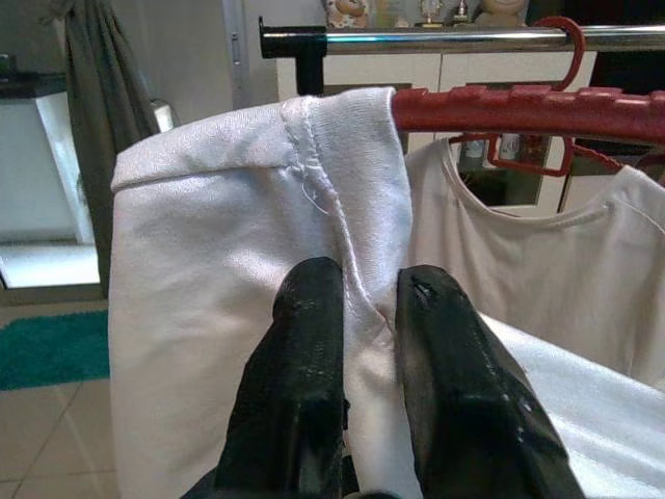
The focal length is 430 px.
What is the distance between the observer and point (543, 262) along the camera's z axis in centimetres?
42.3

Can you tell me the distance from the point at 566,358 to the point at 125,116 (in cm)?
118.8

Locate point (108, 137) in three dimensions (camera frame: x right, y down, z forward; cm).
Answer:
(-56.9, -28.6, 104.5)

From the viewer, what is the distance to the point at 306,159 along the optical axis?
0.351 ft

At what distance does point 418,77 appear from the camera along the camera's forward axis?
0.899 metres

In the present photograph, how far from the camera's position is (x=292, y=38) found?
338 millimetres

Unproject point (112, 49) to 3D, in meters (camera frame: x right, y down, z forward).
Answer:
(-0.563, -0.511, 1.049)

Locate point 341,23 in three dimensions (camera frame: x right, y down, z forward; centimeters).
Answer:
(1.6, -59.7, 108.9)

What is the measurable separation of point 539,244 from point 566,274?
39 millimetres

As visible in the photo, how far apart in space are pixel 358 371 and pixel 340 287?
0.027m

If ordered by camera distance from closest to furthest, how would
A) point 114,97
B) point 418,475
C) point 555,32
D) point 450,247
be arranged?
1. point 418,475
2. point 555,32
3. point 450,247
4. point 114,97

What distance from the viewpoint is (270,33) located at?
13.30 inches

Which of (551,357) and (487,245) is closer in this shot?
(551,357)

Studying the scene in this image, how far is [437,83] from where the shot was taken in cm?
90.6

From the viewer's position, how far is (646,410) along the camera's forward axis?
10.4cm

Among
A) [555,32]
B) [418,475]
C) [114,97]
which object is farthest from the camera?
[114,97]

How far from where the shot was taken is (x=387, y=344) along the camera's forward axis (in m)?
0.102

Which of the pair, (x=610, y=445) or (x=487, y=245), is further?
(x=487, y=245)

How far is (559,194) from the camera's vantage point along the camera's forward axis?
98.9cm

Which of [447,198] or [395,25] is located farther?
[395,25]

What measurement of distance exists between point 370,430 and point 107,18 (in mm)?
1270

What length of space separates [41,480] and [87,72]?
3.165 feet

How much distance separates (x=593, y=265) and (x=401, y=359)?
394 millimetres
